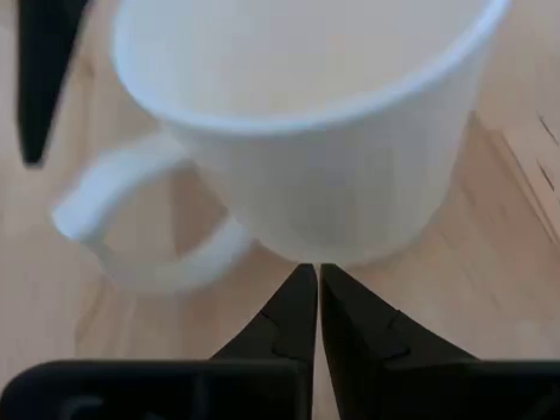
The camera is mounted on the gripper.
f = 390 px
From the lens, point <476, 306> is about 12.8 cm away.
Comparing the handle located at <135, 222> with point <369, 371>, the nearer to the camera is point <369, 371>.
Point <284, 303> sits 7.9 cm from the camera.
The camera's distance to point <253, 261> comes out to 15.5 cm.
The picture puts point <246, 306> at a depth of 14.7 cm.
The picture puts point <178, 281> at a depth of 15.8 cm.
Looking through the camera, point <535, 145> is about 15.0 cm away.
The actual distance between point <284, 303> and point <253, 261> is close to 7.7 cm.
